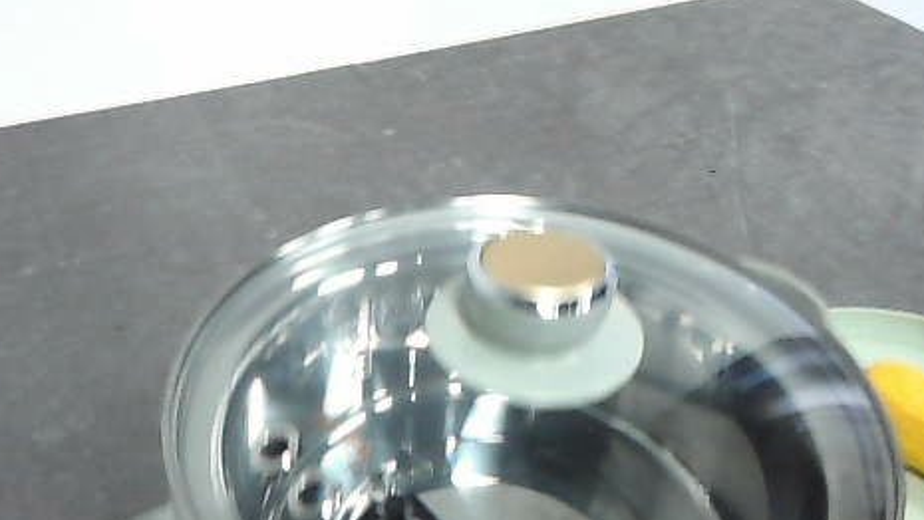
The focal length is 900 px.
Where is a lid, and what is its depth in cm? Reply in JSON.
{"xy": [656, 451], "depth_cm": 39.3}
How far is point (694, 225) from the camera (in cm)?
64.6
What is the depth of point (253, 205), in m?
0.65
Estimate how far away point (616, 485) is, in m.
0.41
